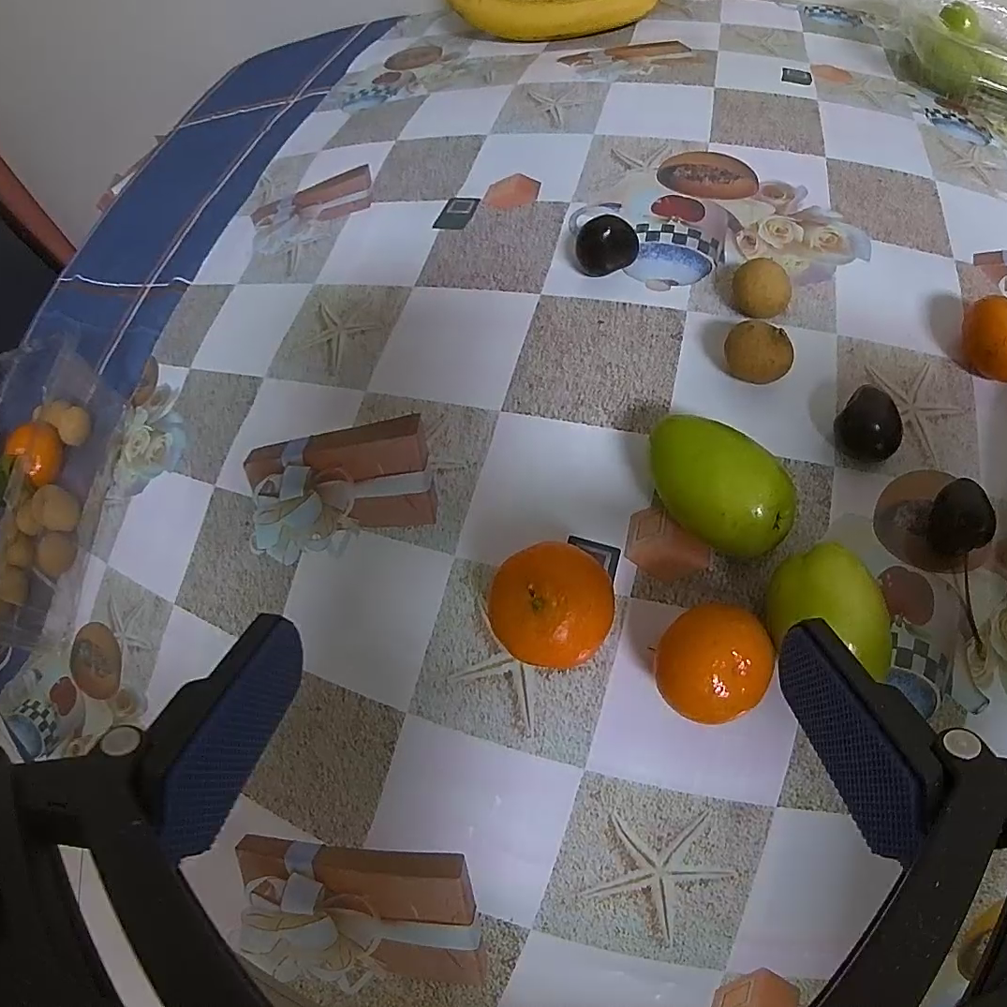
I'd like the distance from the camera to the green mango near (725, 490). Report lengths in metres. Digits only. 0.169
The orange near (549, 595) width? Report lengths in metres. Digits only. 0.039
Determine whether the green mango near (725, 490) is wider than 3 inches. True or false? false
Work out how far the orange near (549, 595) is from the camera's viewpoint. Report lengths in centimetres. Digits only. 16.6
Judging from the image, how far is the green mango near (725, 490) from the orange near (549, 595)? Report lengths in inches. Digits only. 2.4
